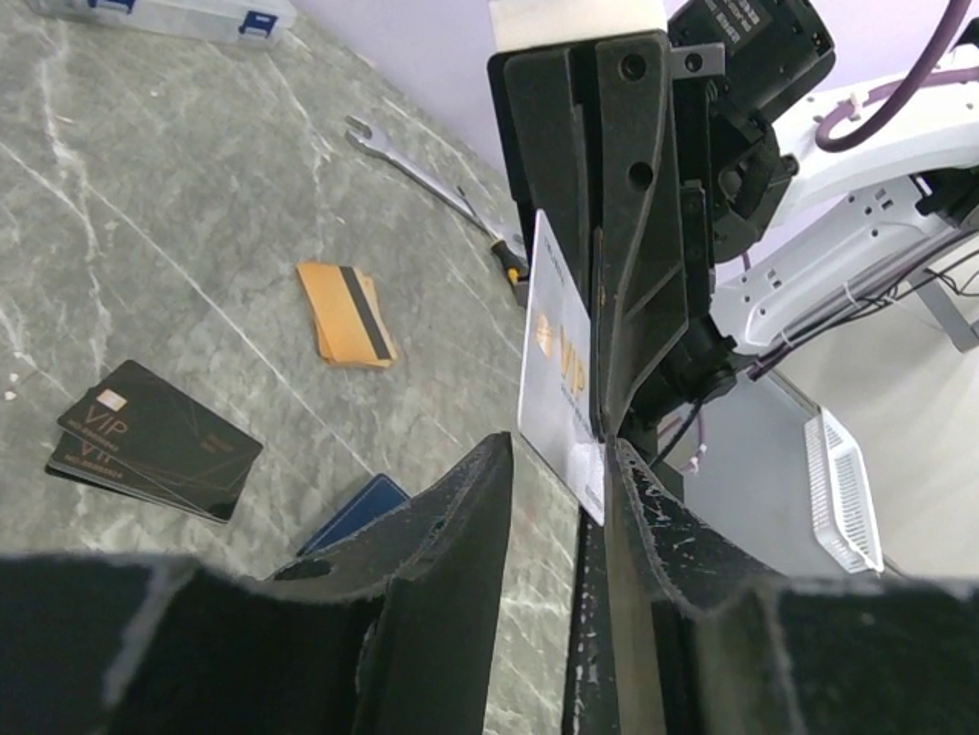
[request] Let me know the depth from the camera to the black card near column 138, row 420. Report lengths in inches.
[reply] 13.6 inches.
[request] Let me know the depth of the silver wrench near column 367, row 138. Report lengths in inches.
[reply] 25.0 inches.
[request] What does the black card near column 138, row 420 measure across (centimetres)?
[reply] 5.0 centimetres.
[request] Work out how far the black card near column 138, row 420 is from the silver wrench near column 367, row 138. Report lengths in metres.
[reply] 0.384 metres.
